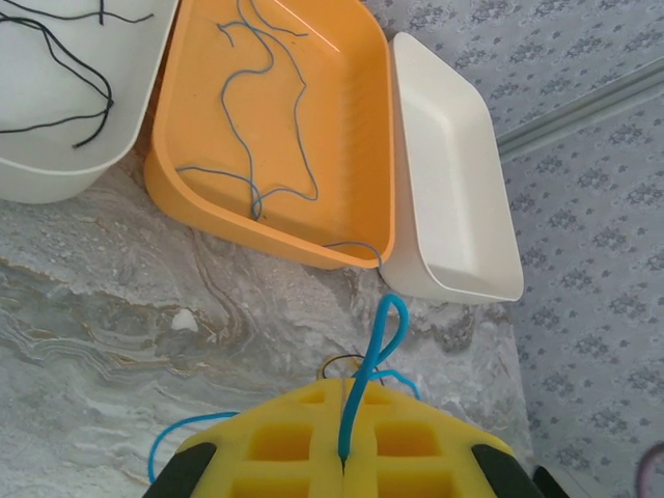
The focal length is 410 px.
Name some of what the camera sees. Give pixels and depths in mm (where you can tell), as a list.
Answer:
- orange tray [259, 242]: 338 mm
- bright blue cable [387, 330]

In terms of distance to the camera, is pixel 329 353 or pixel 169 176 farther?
pixel 329 353

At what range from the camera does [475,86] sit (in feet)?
2.305

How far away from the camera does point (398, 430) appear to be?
7.1cm

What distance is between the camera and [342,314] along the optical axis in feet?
1.449

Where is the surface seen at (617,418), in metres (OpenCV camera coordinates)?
(0.435, 0.262, 0.624)

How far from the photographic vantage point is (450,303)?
0.592m

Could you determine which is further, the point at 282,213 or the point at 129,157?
the point at 282,213

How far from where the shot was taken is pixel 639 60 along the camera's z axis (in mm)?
654

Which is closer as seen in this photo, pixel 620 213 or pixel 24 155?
pixel 24 155

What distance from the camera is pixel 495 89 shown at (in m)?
0.709

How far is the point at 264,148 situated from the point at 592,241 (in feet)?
1.967

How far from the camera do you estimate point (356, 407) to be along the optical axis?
7.2 centimetres

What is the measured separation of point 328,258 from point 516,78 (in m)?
0.540

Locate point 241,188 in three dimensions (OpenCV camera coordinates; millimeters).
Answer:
(-92, -59, 389)

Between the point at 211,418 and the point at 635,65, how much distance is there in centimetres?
81.5

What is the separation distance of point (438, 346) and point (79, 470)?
417 millimetres

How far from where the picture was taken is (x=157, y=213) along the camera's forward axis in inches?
13.10
